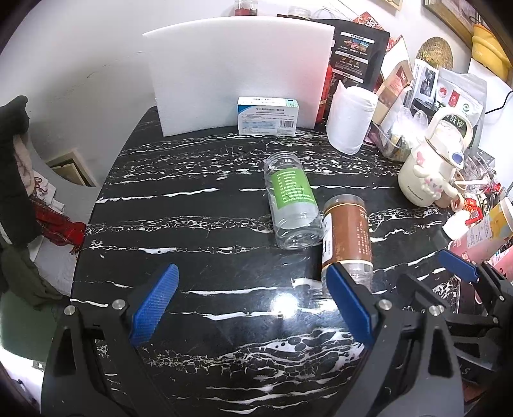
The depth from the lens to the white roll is 0.295 m.
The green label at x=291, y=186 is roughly 0.046 m across.
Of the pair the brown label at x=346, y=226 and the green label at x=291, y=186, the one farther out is the green label.
